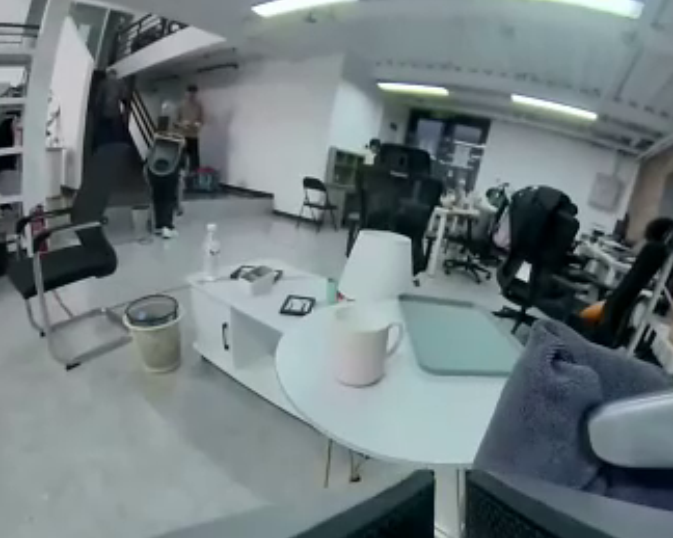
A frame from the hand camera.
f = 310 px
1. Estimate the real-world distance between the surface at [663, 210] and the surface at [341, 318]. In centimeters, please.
295.3
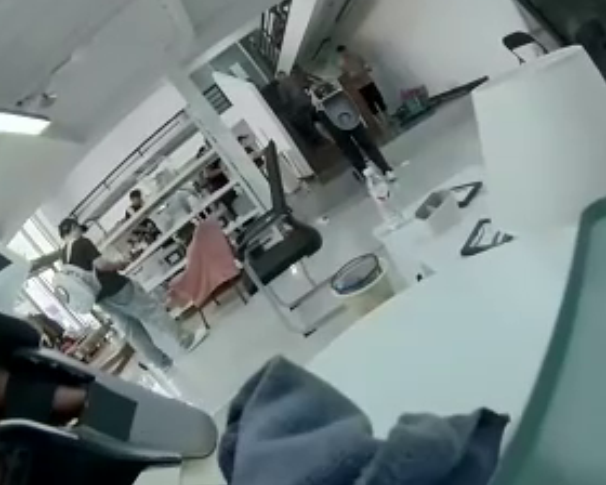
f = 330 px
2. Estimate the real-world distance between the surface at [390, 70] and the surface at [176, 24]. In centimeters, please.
378.3
